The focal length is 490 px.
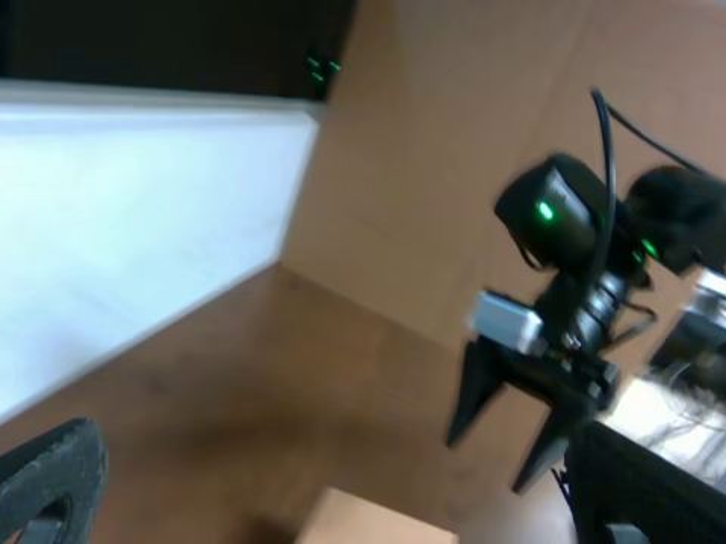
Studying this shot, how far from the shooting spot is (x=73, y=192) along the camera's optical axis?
50.7cm

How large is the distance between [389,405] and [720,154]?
0.725 meters

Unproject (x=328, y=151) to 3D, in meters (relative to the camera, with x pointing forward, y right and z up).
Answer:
(1.118, -0.079, 0.274)

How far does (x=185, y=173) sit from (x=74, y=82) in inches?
7.24

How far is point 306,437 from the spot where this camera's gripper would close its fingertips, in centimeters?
67.9

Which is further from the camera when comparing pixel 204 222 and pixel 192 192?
pixel 204 222

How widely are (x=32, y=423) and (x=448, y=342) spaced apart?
32.97 inches

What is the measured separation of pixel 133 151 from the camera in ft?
1.878

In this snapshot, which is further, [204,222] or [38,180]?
[204,222]

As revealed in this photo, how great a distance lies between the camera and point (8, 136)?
0.415 metres

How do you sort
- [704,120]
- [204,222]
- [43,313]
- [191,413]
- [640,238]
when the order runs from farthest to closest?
[704,120] → [204,222] → [191,413] → [43,313] → [640,238]

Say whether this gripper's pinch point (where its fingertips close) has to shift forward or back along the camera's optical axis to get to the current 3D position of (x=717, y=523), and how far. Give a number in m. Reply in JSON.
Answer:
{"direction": "back", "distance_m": 0.033}

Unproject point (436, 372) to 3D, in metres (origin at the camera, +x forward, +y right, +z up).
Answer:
(1.054, 0.154, -0.213)

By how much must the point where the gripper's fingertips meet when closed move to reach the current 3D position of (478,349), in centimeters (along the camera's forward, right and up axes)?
(28.2, 9.4, -2.5)

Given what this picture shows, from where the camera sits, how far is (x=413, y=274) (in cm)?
113.5

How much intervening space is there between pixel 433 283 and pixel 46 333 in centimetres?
78.4

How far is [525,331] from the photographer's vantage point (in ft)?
0.997

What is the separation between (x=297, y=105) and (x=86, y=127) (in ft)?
1.866

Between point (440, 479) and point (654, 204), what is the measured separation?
0.547 m

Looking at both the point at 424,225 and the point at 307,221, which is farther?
the point at 307,221

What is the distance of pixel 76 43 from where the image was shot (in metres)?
0.526

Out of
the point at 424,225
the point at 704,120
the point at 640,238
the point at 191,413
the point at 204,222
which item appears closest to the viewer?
the point at 640,238

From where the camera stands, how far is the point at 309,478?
2.190ft

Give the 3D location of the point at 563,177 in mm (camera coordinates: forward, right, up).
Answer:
(356, 141, 67)

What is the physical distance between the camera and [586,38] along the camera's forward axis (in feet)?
2.959

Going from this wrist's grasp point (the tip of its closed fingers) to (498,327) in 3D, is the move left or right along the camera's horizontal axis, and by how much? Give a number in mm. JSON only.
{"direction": "right", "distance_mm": 92}

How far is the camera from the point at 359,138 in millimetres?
1086
